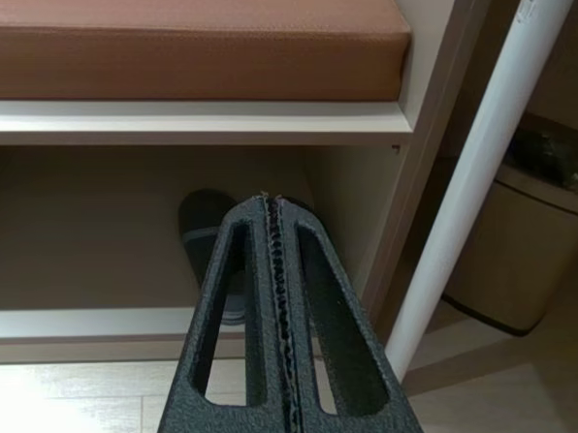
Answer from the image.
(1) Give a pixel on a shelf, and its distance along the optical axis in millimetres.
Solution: column 88, row 122, 650 millimeters
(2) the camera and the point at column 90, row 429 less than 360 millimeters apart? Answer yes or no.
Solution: No.
